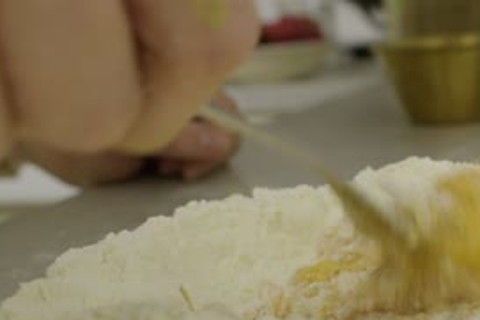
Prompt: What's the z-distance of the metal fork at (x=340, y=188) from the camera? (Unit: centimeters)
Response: Approximately 61.5 centimeters.

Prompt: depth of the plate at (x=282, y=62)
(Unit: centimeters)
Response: 139.2 centimeters from the camera.

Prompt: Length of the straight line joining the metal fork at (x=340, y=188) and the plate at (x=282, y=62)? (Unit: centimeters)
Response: Best guess: 79.2 centimeters.

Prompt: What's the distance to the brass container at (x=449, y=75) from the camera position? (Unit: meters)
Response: It's roughly 1.016 meters from the lens.

